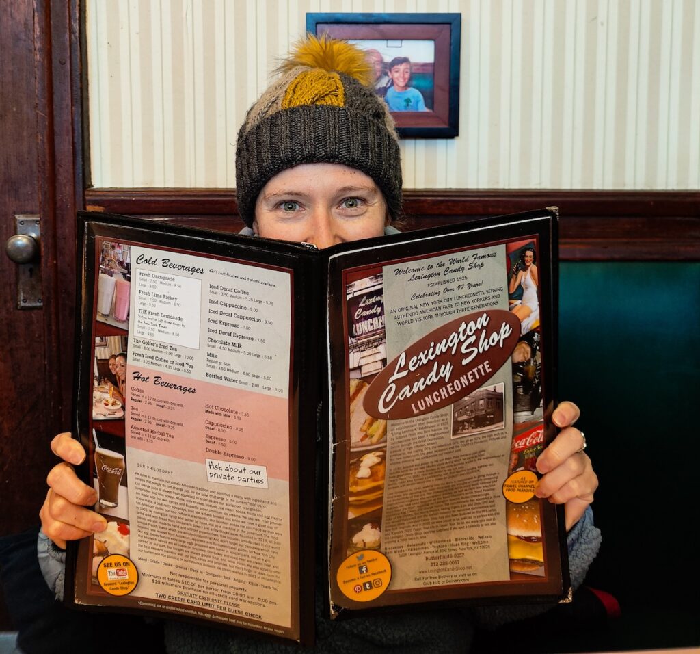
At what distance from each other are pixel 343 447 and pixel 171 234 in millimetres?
282

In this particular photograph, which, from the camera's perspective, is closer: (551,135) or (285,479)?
(285,479)

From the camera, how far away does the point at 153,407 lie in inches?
27.1

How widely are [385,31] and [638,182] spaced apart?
0.62 m

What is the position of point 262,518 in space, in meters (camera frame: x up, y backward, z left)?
(-0.20, -0.69, 0.09)

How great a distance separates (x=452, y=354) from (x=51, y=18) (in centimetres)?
112

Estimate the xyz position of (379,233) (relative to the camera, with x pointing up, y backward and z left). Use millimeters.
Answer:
(144, -1017, -45)

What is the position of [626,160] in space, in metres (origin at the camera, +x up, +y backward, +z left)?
(0.35, -1.39, -0.58)

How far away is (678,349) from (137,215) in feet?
3.73

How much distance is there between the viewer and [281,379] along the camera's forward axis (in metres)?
0.68

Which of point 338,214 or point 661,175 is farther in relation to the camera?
point 661,175

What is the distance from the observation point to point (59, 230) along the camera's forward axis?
4.41 feet

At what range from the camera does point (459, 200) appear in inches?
53.9

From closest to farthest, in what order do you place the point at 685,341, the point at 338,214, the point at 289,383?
the point at 289,383 → the point at 338,214 → the point at 685,341

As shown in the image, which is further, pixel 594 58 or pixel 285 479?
pixel 594 58

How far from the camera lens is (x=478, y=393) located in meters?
0.70

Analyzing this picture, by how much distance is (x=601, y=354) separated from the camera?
1.31 m

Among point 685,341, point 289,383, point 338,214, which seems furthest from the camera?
point 685,341

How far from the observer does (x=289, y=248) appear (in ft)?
2.17

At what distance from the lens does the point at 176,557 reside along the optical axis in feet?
2.31

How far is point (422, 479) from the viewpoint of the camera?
0.71 meters

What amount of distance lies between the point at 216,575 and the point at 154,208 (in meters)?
0.86

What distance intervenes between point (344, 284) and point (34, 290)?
0.94 metres
